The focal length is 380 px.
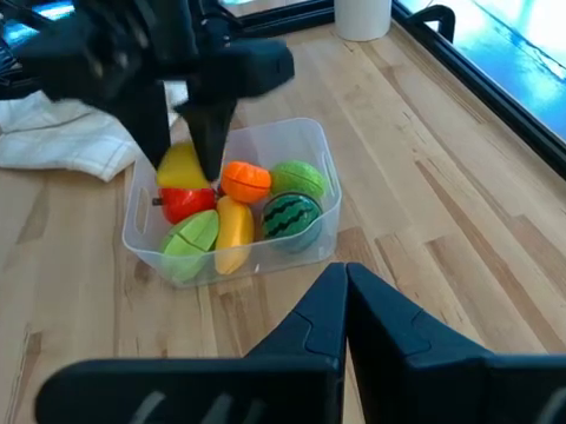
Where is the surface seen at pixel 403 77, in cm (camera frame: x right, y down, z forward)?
(18.6, -20.7, 57.6)

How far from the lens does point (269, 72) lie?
0.270 meters

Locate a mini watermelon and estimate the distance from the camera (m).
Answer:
(289,217), 0.372 m

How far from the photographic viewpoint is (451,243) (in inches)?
14.98

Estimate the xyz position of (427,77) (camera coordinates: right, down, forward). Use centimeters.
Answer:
(22.0, -20.5, 56.8)

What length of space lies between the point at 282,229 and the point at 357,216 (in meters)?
0.096

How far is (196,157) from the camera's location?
0.326 meters

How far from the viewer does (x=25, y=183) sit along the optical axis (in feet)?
1.755

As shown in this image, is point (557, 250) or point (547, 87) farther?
point (547, 87)

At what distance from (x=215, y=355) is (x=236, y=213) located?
134 millimetres

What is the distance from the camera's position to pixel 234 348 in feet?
1.134

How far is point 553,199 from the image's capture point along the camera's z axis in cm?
39.4

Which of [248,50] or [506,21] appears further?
[506,21]

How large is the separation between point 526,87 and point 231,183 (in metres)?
2.433

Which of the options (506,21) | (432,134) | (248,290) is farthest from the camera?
(506,21)

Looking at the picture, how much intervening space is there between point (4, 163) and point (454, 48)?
0.683 metres

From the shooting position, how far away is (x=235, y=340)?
35.0cm

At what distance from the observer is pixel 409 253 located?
380mm
